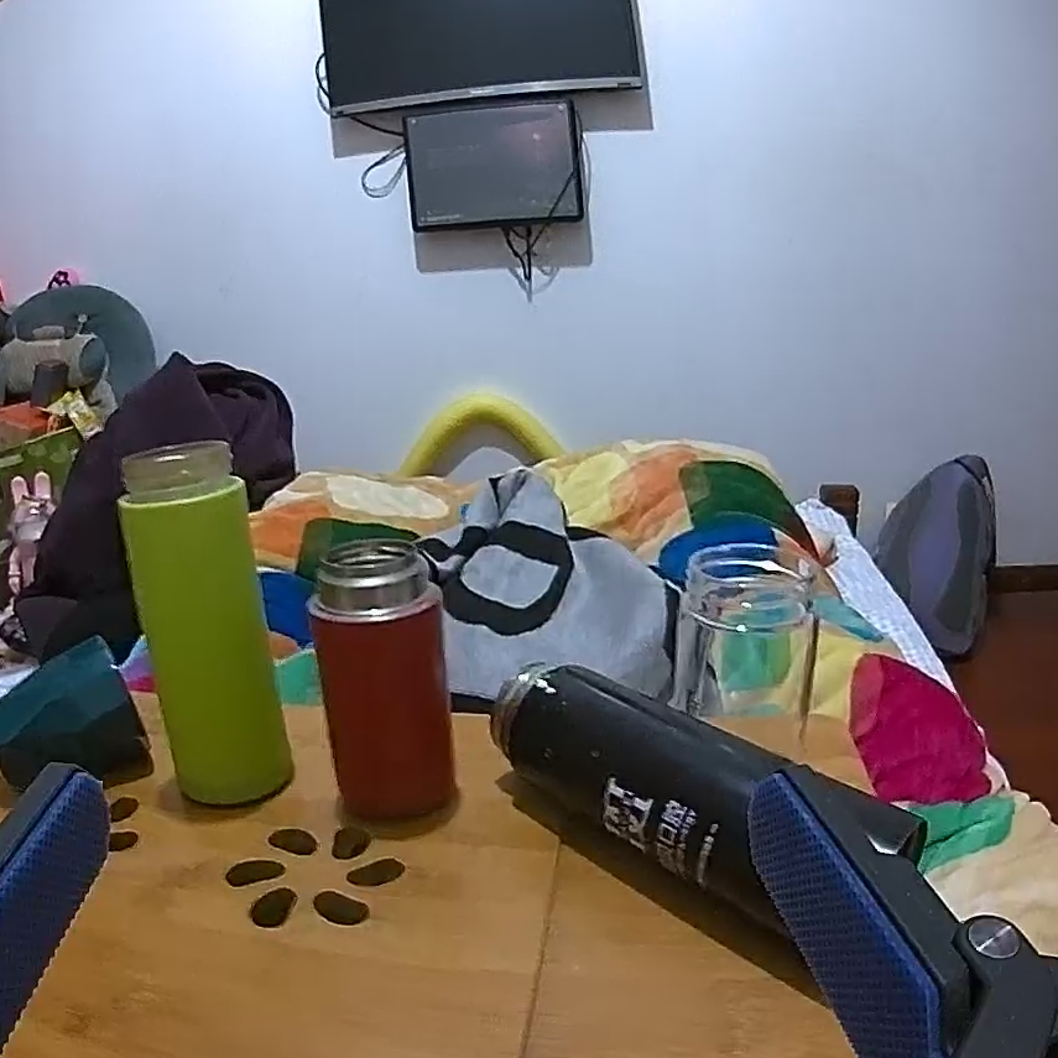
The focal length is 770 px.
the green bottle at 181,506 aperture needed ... 2.4 in.
